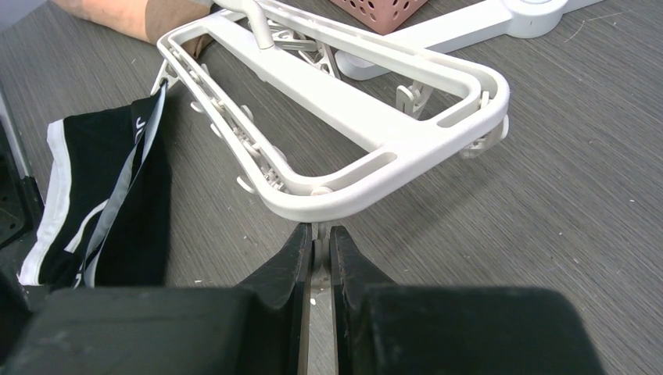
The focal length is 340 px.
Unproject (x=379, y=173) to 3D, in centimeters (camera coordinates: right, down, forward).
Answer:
(2.1, -0.7, 13.3)

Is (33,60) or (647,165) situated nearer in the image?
(647,165)

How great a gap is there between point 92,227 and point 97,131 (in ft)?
0.38

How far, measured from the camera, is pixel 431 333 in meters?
0.03

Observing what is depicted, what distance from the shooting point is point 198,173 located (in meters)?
0.34

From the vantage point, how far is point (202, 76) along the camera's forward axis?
0.26 m

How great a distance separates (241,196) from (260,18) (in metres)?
0.15

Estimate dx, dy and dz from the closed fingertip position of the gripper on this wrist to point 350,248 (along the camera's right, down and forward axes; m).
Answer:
(0.011, 0.001, -0.037)

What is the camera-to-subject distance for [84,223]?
0.34 m

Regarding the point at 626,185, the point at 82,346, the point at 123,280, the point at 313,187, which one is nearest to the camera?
the point at 82,346

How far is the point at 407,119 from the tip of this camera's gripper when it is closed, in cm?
6.8

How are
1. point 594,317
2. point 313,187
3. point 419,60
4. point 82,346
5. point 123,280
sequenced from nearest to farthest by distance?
point 82,346, point 313,187, point 419,60, point 594,317, point 123,280

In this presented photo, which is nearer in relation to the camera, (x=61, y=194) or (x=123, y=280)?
(x=123, y=280)

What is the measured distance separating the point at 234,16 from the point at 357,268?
1.209 ft

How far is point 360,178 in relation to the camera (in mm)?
142

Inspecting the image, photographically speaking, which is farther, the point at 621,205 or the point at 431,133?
the point at 621,205

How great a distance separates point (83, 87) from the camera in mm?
419

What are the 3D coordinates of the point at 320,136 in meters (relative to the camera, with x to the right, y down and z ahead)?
(-0.007, -0.053, 0.325)

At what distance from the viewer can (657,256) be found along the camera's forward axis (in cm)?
23.7

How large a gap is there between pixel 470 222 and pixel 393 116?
0.479 ft

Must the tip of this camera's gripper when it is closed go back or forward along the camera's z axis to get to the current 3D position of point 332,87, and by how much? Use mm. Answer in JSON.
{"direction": "forward", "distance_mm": 57}

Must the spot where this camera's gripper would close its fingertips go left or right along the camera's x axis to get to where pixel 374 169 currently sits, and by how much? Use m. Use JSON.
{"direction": "right", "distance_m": 0.023}

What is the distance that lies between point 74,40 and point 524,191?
0.57 metres

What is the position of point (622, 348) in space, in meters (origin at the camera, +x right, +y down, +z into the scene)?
(0.198, 0.105, 0.225)

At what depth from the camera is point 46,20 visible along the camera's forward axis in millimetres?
481

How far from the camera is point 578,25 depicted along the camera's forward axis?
1.005 ft

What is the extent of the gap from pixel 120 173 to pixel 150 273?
111 millimetres
